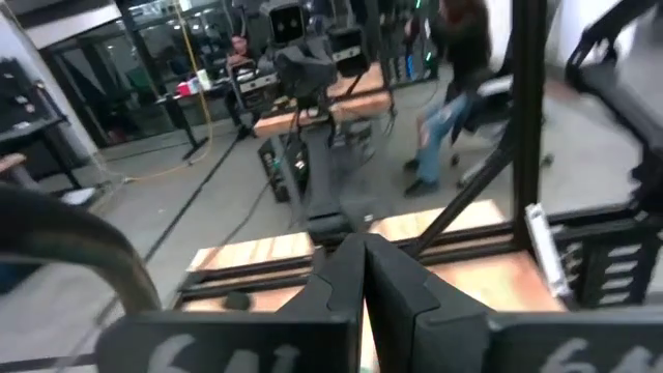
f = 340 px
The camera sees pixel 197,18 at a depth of four hundred eighteen centimetres.
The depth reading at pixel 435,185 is two hundred thirty-six centimetres.
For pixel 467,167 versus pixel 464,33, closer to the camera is pixel 464,33.
